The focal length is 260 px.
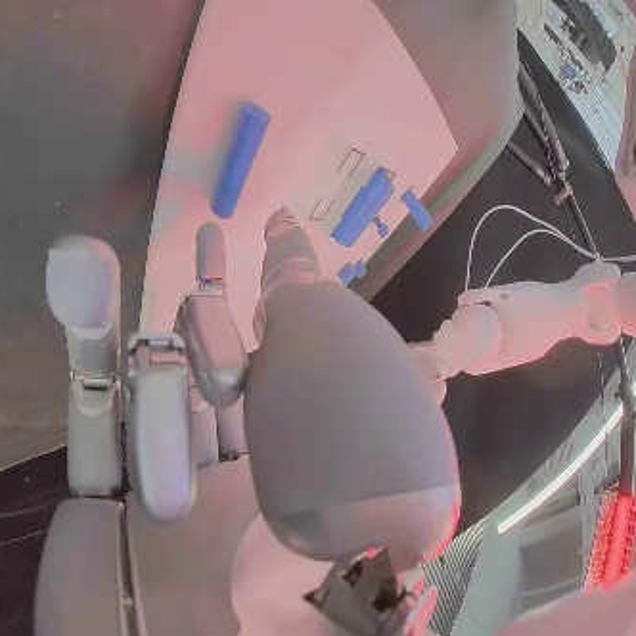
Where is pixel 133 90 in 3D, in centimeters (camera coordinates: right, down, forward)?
(-6.5, -6.9, 6.5)

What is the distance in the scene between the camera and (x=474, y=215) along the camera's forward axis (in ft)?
2.186

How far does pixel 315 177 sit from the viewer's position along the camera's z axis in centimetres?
17.3

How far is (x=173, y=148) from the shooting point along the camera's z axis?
3.59 inches

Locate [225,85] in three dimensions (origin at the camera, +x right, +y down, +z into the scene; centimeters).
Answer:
(-3.5, -7.9, 8.6)

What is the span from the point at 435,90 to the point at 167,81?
0.218m

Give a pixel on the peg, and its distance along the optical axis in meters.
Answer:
(238, 159), 0.105 meters

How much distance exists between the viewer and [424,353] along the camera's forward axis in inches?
16.61

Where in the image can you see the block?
[364,204]

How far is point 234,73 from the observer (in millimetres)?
85

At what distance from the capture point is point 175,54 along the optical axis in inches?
2.61

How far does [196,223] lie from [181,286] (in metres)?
0.052

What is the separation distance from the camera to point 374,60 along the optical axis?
125mm

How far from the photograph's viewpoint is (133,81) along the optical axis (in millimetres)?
62

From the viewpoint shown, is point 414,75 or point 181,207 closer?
point 181,207

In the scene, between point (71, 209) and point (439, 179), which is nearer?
point (71, 209)

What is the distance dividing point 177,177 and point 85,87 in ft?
0.183

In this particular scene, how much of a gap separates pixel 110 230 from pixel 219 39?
0.092m

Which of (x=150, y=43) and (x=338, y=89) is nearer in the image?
(x=150, y=43)
